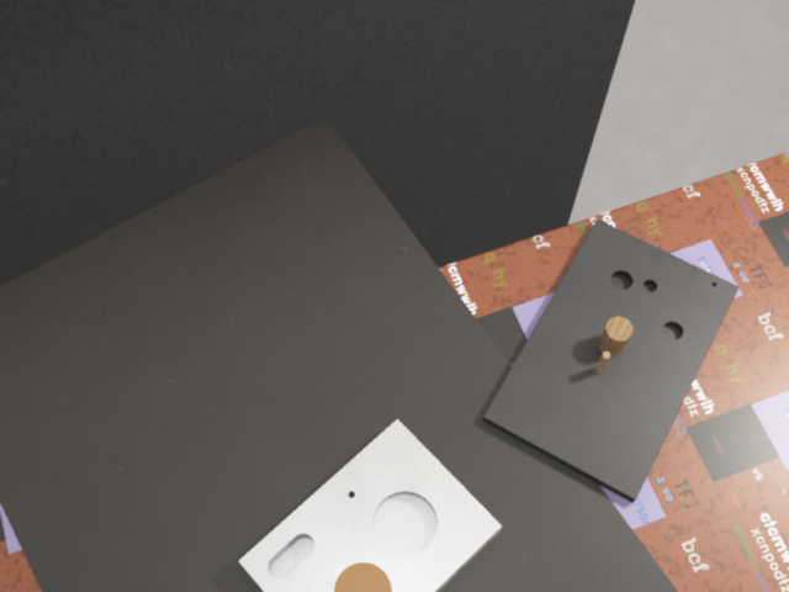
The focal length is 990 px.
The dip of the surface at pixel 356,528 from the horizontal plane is 0 degrees.
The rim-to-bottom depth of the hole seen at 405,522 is 11 mm.
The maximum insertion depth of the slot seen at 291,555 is 18 mm.
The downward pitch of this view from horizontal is 65 degrees.
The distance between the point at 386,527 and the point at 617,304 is 279 mm.
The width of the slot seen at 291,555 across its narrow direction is 19 mm.
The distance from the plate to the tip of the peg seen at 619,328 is 34 mm.
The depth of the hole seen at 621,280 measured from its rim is 10 mm.
